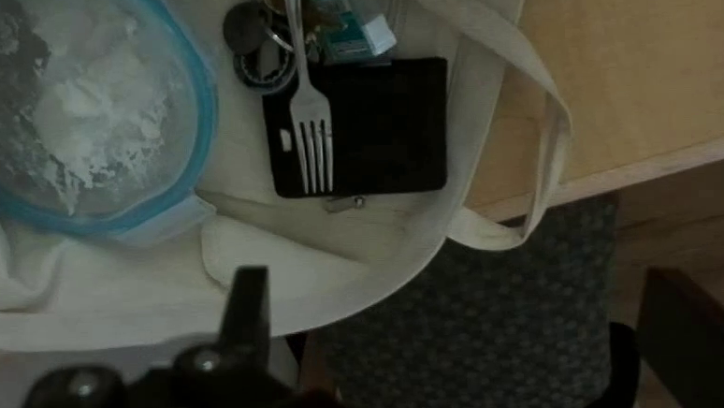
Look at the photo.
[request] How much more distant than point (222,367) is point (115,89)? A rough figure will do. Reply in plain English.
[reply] by 26 cm
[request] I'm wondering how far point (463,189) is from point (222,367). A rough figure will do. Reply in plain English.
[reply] 36 cm
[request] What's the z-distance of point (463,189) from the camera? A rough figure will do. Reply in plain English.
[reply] 46 cm.
